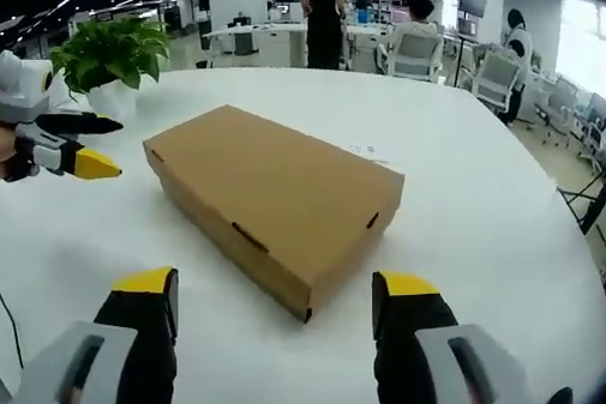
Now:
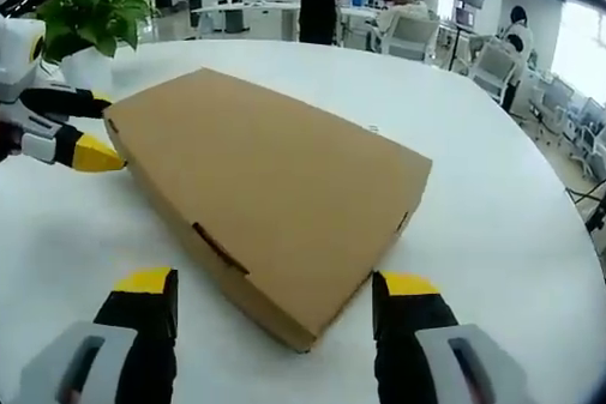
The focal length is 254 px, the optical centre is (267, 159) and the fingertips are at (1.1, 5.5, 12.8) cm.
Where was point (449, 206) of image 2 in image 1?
[440, 211]
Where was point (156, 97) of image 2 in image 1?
[190, 133]
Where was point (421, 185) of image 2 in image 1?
[396, 194]
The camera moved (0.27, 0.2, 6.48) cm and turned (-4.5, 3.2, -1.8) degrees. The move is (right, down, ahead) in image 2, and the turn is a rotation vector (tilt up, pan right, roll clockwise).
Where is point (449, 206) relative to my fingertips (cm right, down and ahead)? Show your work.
Same point in image 1: (440, 211)
Lens distortion: too large to triangulate
Depth by eye ≈ 23.9 cm
Right of the camera ≈ 21.4 cm
Down from the camera ≈ 5.5 cm
Offset = (right, down, depth) - fingertips = (21.4, 5.5, 23.9) - (1.1, 5.5, 12.8) = (20.3, 0.0, 11.1) cm
Between the fingers? no
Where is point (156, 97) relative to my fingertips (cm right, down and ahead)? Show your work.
Same point in image 1: (190, 133)
Lens distortion: too large to triangulate
Depth by eye ≈ 24.5 cm
Right of the camera ≈ -11.8 cm
Down from the camera ≈ -6.6 cm
Offset = (right, down, depth) - fingertips = (-11.8, -6.6, 24.5) - (1.1, 5.5, 12.8) = (-12.9, -12.1, 11.7) cm
Between the fingers? no
